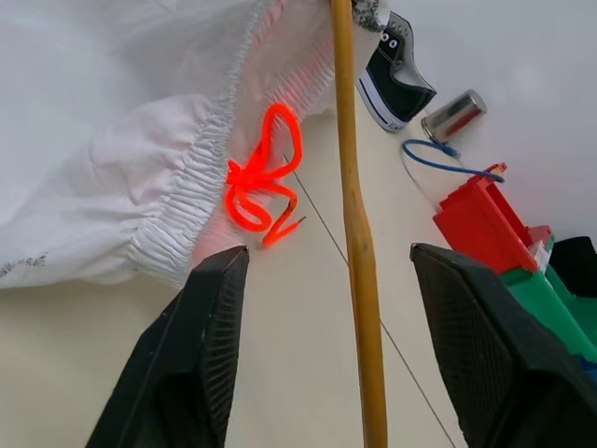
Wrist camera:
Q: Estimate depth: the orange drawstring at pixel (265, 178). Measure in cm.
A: 18.6 cm
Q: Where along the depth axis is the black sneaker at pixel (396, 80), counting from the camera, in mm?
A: 513 mm
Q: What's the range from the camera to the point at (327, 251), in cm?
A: 31.5 cm
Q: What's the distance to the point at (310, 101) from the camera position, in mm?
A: 174 mm
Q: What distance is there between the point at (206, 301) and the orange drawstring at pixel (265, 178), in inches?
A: 4.8 in
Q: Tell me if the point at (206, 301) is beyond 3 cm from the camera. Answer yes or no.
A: yes
